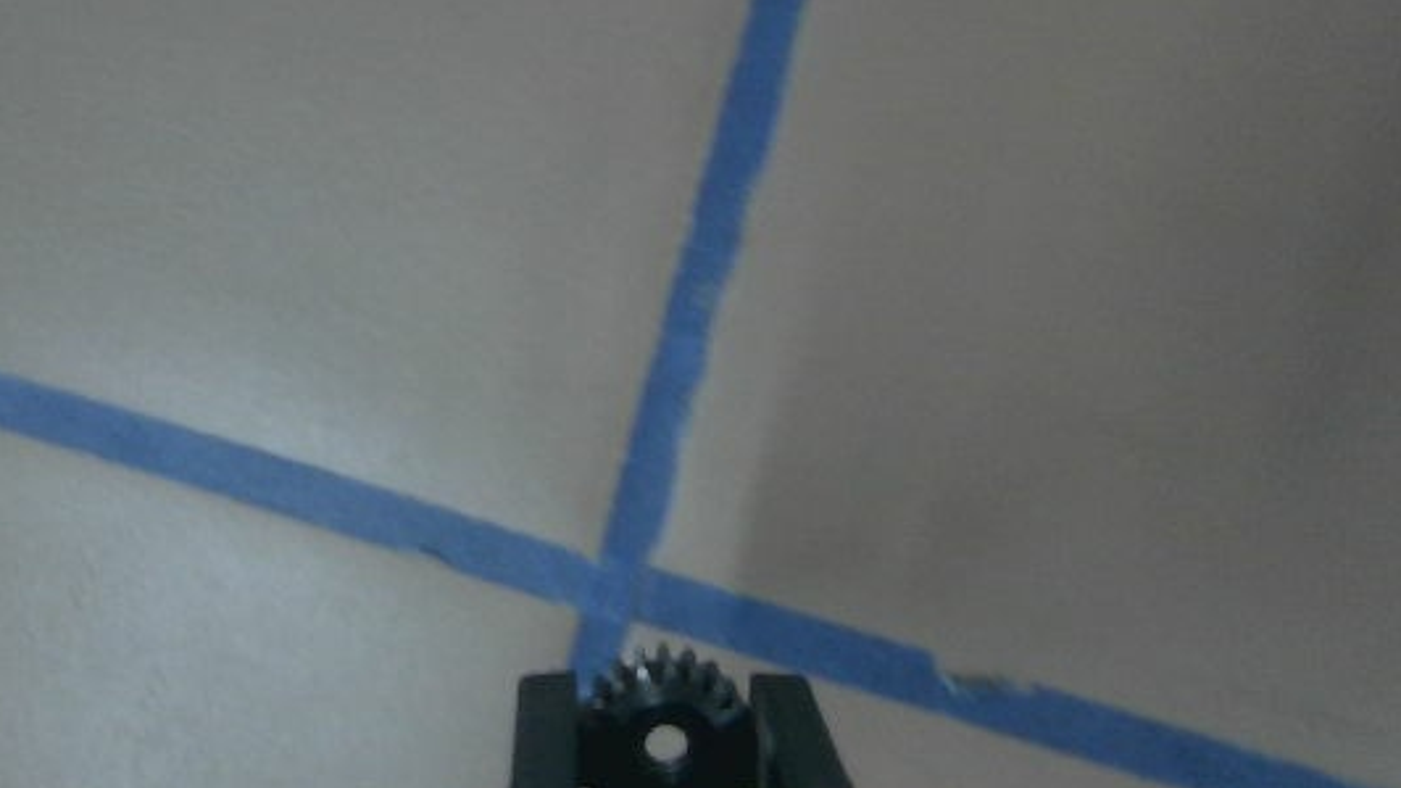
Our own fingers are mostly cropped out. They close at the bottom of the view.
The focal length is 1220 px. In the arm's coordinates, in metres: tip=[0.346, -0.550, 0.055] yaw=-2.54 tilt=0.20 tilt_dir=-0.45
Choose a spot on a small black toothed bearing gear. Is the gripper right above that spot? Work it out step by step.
Small black toothed bearing gear: at (667, 747)
Where the gripper would land: (661, 752)
Error right in the image ≈ 0.001 m
Error up in the image ≈ 0.002 m
Image right, in the arm's axes = (cos(yaw), sin(yaw)) = (cos(-2.54), sin(-2.54)) = (-0.824, -0.566)
Image up, in the arm's axes = (-sin(yaw), cos(yaw)) = (0.566, -0.824)
Move = error right · image right + error up · image up = 0.001 · (-0.824, -0.566) + 0.002 · (0.566, -0.824) = (0.000, -0.002) m
Target = tip + move = (0.346, -0.550) + (0.000, -0.002) = (0.346, -0.552) m
Length of the move = √(0.000² + (-0.002)²) = 0.002 m
Lined up (within 0.02 m)? 0.002 < 0.02, so yes
